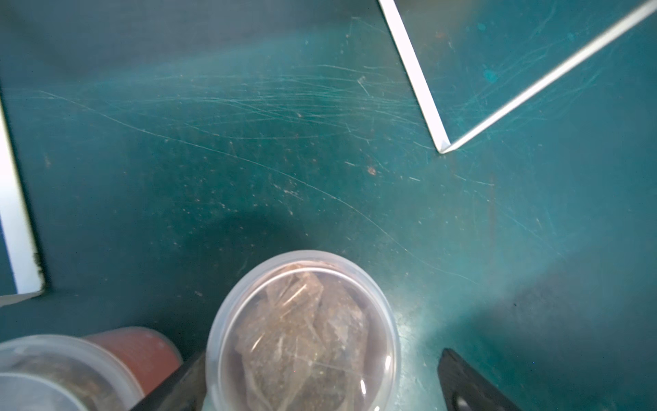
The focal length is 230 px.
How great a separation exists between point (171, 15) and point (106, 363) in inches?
7.96

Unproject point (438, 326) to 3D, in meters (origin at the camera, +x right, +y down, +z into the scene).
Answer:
(0.081, 0.070, 0.163)

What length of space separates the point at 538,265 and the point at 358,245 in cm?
14.9

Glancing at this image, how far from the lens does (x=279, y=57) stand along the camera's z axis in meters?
0.17

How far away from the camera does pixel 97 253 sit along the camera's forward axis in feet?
0.45

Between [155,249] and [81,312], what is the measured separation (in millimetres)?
50

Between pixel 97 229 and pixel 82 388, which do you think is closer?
pixel 82 388

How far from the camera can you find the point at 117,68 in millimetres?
152

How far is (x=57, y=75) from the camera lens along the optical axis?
0.15m

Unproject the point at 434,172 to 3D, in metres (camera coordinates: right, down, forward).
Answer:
(0.086, -0.035, 0.178)

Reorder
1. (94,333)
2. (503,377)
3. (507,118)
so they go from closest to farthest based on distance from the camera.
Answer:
(94,333), (503,377), (507,118)

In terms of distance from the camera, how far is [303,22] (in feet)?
0.58

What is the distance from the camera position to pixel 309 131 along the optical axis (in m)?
0.17

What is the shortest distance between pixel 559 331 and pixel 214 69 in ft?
1.04

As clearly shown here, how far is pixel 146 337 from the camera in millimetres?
121

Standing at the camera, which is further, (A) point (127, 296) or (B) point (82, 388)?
(A) point (127, 296)

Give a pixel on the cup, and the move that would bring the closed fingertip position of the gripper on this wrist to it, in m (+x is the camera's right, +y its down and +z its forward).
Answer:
(53, 370), offset (-0.095, -0.002, -0.015)

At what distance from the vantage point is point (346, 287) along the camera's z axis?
0.321ft
